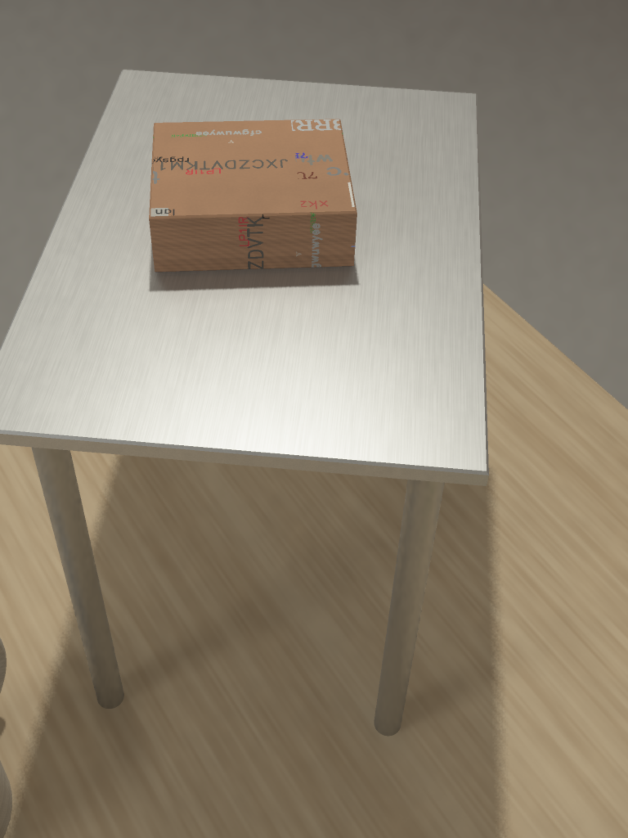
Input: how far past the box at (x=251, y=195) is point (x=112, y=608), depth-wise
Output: ~17.8 cm
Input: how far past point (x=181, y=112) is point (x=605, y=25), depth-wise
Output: ~222.0 cm
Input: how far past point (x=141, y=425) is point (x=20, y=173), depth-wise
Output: ~184.0 cm
